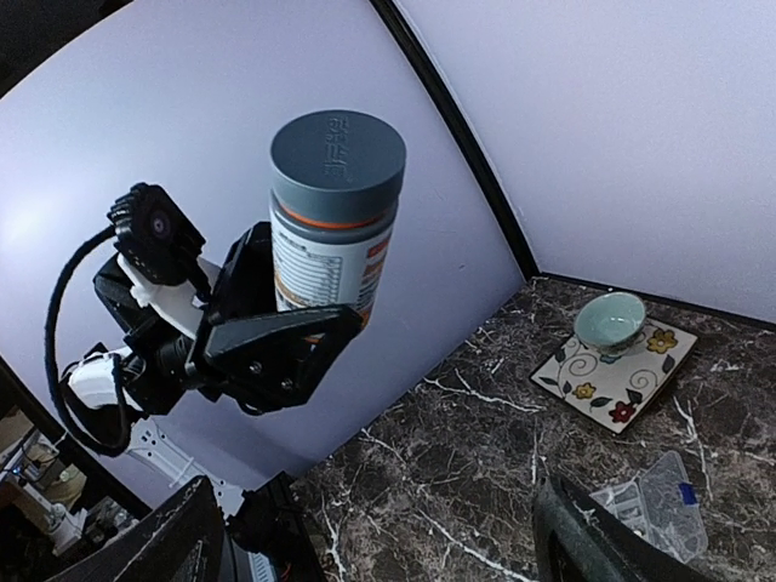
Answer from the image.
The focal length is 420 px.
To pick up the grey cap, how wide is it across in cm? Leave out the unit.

4.3

